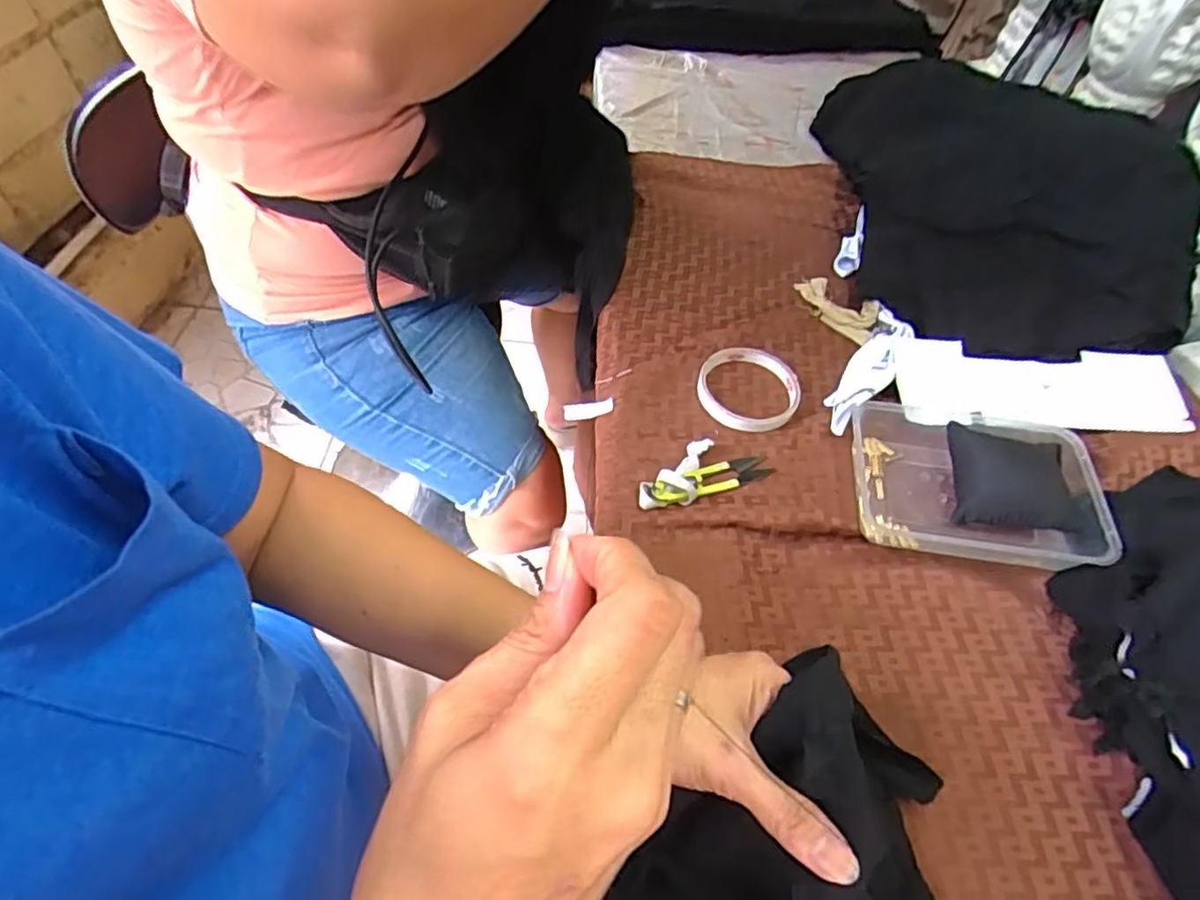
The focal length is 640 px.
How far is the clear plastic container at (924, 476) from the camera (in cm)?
47.7
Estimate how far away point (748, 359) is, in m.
0.535
